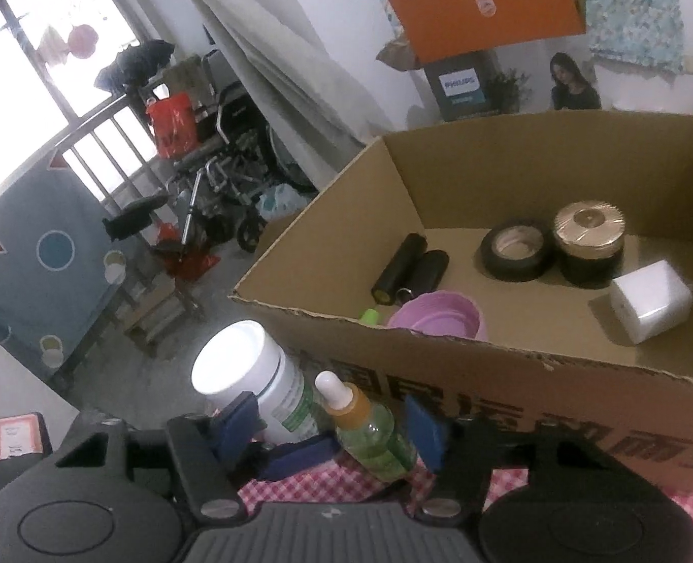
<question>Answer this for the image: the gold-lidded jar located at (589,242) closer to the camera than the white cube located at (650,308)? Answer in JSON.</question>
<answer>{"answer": false}</answer>
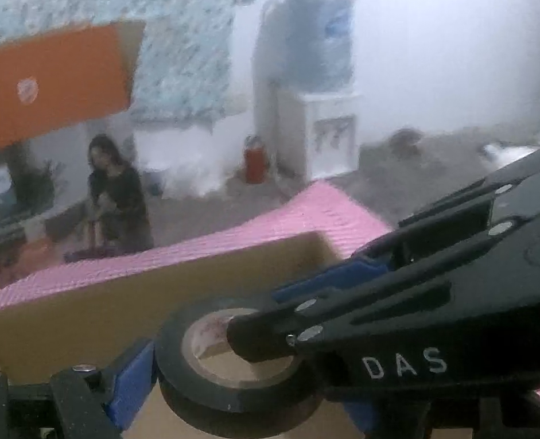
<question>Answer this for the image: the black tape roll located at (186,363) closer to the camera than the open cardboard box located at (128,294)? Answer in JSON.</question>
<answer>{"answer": true}</answer>
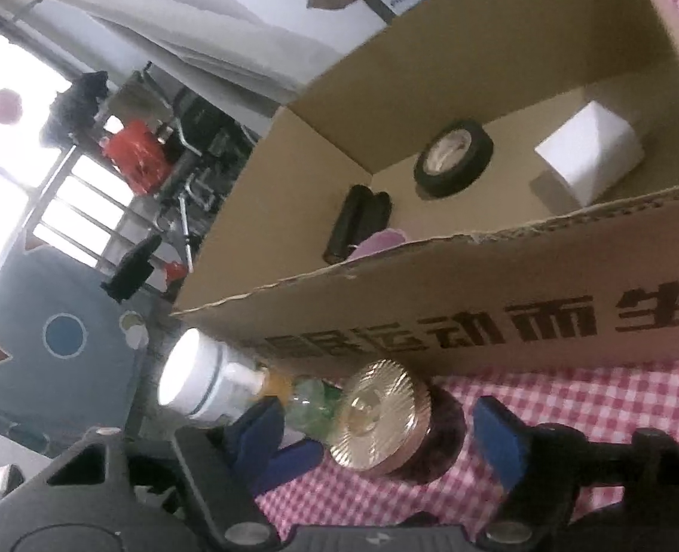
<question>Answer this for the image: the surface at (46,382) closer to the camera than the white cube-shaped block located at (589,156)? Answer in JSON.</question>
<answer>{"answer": false}</answer>
